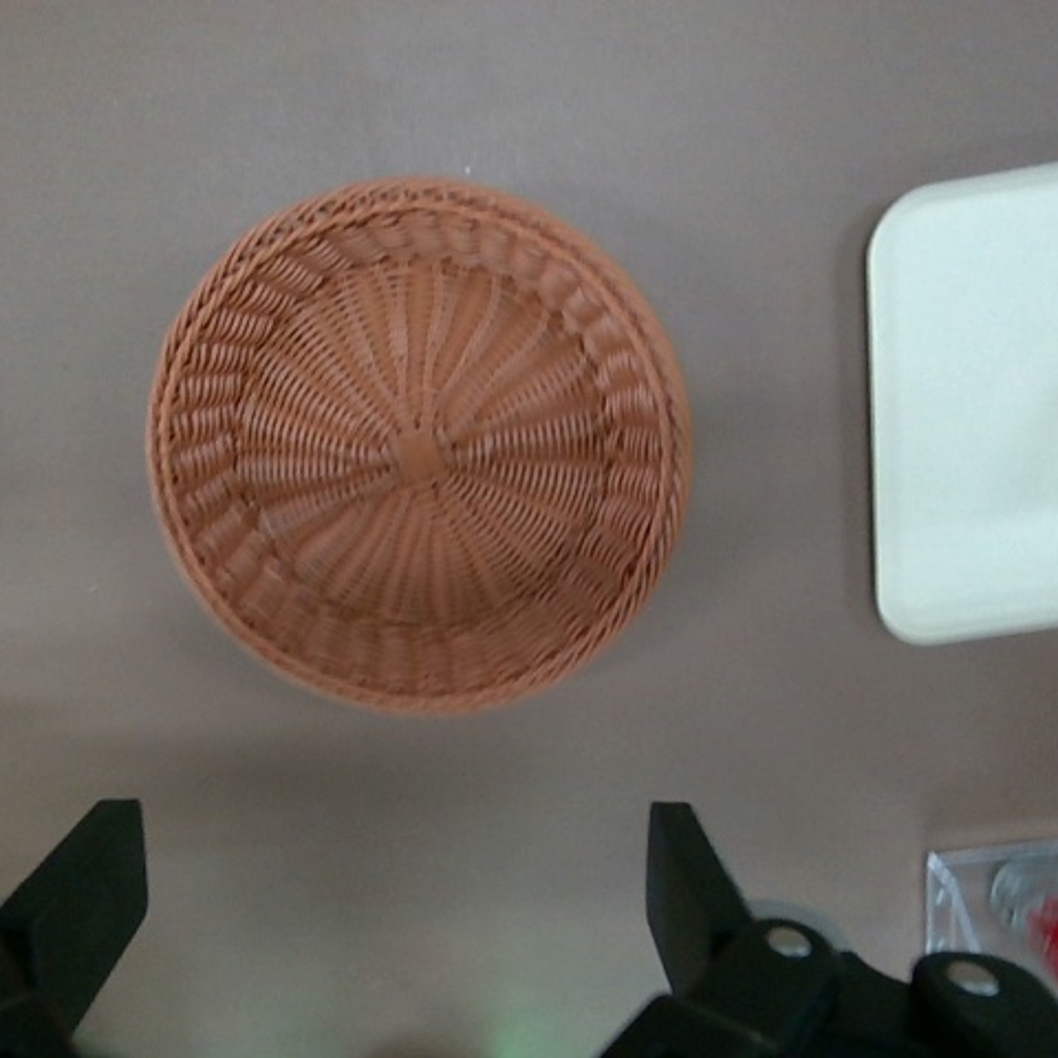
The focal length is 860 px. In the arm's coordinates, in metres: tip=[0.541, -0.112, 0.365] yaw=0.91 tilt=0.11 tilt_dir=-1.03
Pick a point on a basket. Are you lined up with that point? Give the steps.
Basket: at (419, 444)
Going straight down, the gripper lands at: (465, 470)
Gap right in the picture ~ -0.026 m
Gap up in the picture ~ 0.017 m
Picture right, in the arm's axes = (cos(yaw), sin(yaw)) = (cos(0.91), sin(0.91)) = (0.614, 0.790)
Picture up, in the arm's axes = (-sin(yaw), cos(yaw)) = (-0.790, 0.614)
Move = gap right * picture right + gap up * picture up = -0.026 * (0.614, 0.790) + 0.017 * (-0.790, 0.614) = (-0.029, -0.010) m
Target = tip + move = (0.541, -0.112) + (-0.029, -0.010) = (0.512, -0.122) m
Distance to move = sqrt((-0.029)**2 + (-0.010)**2) = 0.031 m
Lined up (within 0.02 m)? 0.031 >= 0.02, so no
